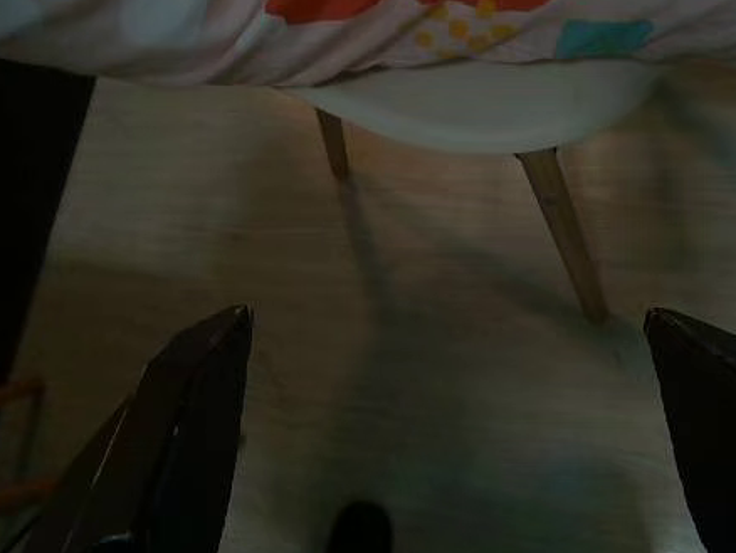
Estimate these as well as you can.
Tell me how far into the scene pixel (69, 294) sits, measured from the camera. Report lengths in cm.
I'd estimate 101.3 centimetres.
